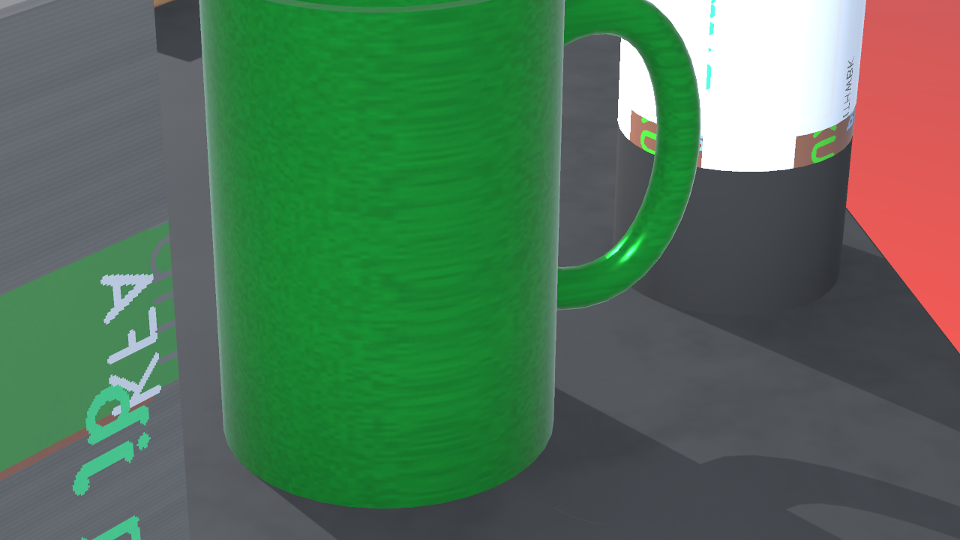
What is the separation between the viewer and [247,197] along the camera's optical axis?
434 mm

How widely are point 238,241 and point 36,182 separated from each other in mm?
188

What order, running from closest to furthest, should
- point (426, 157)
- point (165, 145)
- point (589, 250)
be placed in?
1. point (426, 157)
2. point (589, 250)
3. point (165, 145)

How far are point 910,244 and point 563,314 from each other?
7.120 ft

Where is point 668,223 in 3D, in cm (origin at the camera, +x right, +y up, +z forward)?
(4.3, 1.1, 48.5)

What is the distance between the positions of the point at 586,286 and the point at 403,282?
0.226ft

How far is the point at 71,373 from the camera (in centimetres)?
26.8

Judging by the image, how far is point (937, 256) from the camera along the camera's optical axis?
8.563 feet

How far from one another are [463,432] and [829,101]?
13.3 cm

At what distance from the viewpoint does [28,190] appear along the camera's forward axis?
0.830 ft

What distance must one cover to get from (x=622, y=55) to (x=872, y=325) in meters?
0.092

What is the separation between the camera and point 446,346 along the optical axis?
17.31 inches

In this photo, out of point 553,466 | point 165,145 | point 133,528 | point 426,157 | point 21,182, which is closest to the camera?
point 21,182

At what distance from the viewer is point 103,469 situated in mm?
278

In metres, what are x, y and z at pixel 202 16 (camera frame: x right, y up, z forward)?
(-0.057, 0.052, 0.433)

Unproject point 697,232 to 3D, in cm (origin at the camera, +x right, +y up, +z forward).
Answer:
(5.4, 0.9, 52.5)

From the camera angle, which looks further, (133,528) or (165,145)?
(165,145)

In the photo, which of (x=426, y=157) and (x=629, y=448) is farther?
(x=629, y=448)

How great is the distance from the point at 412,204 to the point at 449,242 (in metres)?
0.012

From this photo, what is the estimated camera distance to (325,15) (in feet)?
1.328

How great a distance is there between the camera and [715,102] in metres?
0.509

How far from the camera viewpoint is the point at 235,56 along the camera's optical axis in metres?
0.421

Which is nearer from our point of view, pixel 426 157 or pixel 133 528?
pixel 133 528
